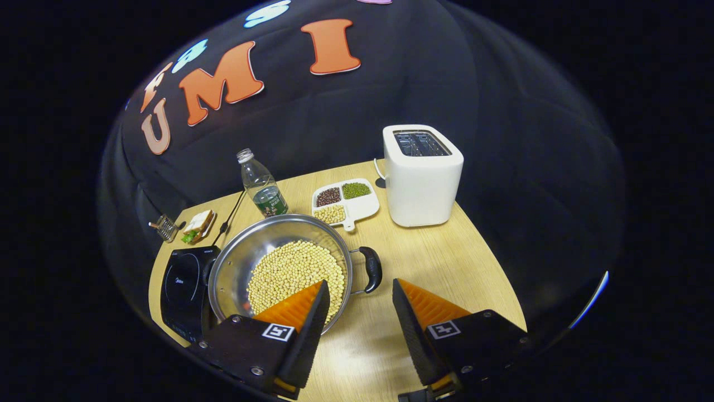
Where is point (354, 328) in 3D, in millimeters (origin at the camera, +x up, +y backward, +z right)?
(-201, -202, -4)

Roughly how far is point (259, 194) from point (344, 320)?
11.20 inches

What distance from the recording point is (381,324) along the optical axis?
20.2 cm

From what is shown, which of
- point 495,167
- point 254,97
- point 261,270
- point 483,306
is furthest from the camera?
point 495,167

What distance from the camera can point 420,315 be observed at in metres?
0.082

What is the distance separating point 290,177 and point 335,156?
0.670ft

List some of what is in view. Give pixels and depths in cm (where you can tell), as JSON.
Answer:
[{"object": "sandwich", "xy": [199, 225]}, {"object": "round stainless-steel pot", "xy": [234, 268], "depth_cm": 26.6}, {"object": "white toaster", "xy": [422, 174], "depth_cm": 25.8}, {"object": "small wire basket", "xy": [165, 227]}, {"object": "black induction cooktop", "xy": [181, 285]}, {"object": "clear plastic water bottle", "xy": [261, 184]}]

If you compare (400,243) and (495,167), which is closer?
(400,243)

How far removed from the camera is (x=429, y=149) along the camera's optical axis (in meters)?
0.290

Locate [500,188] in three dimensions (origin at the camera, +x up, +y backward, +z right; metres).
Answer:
(0.077, -0.559, 0.584)

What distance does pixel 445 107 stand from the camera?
20.86 inches

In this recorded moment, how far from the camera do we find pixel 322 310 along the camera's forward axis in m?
0.107

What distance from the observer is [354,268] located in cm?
28.9

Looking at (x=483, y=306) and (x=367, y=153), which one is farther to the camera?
(x=367, y=153)

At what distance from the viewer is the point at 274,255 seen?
31.7cm

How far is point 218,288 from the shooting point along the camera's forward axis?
20.9 cm

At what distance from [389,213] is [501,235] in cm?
61.2

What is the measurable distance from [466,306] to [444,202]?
205 millimetres
